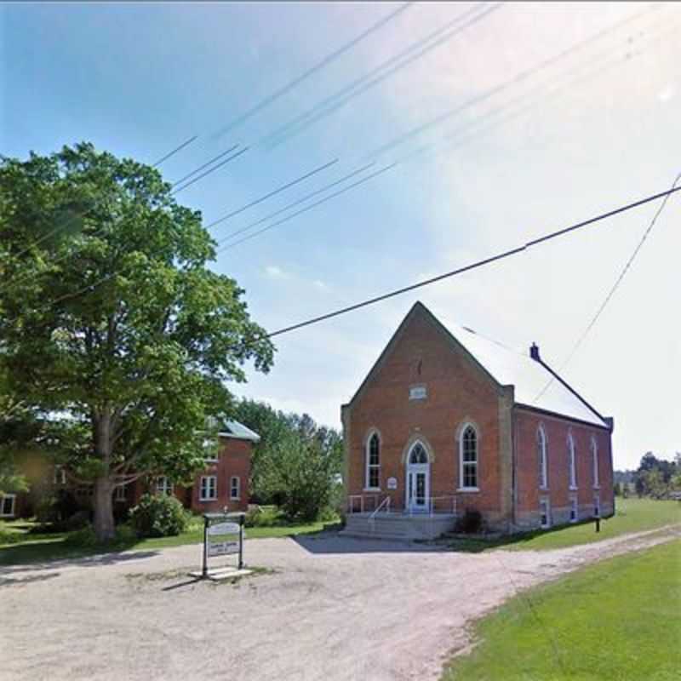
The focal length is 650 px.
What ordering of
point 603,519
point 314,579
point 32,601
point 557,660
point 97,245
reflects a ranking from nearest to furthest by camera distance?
point 557,660
point 32,601
point 314,579
point 97,245
point 603,519

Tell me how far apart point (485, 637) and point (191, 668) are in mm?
4282

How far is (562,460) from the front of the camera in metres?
33.3

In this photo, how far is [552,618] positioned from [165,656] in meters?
6.03

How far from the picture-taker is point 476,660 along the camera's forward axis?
843cm

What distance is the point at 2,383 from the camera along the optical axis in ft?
67.3

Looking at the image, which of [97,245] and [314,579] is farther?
[97,245]

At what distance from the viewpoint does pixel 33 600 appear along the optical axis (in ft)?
42.4

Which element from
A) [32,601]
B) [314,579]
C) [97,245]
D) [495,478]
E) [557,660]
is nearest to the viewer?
[557,660]

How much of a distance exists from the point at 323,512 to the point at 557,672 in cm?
3027

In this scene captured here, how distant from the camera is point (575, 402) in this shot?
41000 mm

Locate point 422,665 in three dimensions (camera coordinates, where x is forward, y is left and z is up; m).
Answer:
(8.40, -1.06, -4.21)

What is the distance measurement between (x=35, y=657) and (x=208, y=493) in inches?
1285

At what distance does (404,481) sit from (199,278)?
13928mm

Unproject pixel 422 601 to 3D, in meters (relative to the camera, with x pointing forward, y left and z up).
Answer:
(12.63, -1.60, -5.09)

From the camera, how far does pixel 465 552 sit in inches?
830

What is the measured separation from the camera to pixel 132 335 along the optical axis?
23344mm

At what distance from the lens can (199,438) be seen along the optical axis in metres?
26.7

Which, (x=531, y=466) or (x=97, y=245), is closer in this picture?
(x=97, y=245)

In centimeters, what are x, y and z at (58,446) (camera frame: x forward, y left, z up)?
(2323, 1012, -380)

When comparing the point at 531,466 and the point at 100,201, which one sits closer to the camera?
the point at 100,201

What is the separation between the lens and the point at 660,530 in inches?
1038

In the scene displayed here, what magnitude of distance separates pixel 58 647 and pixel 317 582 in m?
6.69
